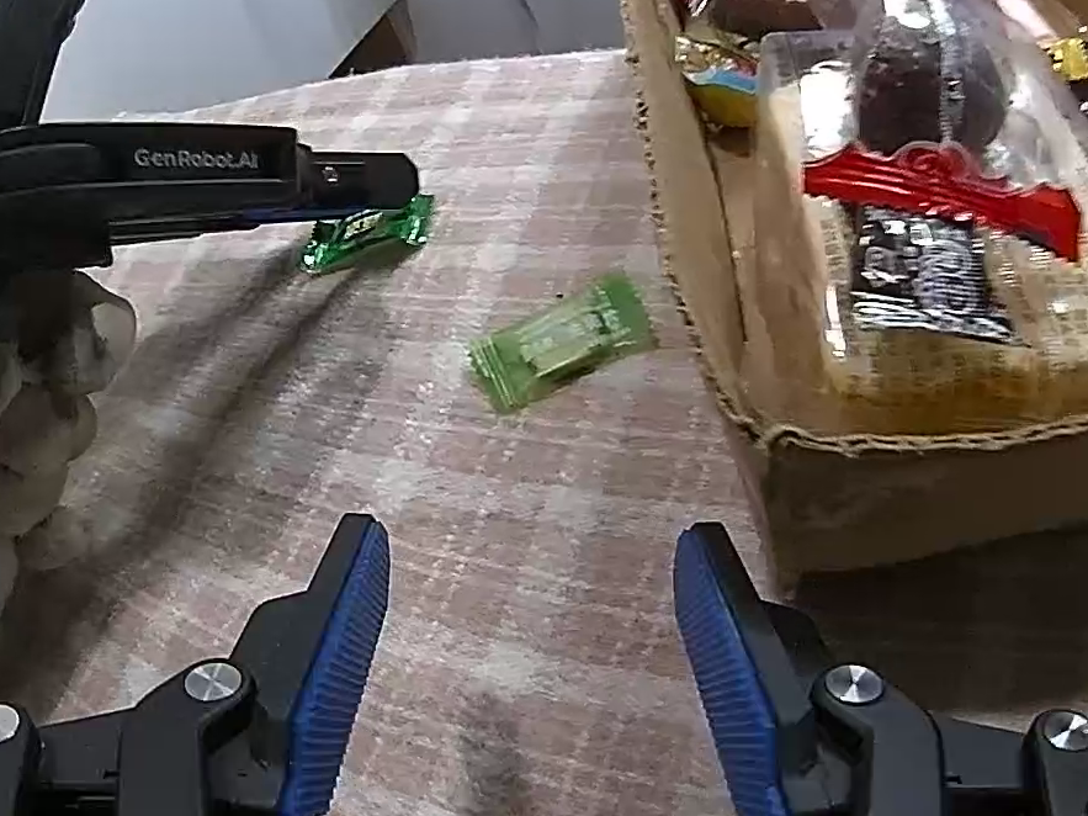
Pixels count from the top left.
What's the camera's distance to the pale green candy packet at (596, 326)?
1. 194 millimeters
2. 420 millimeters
1
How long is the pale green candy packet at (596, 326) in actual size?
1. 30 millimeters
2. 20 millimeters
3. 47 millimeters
3
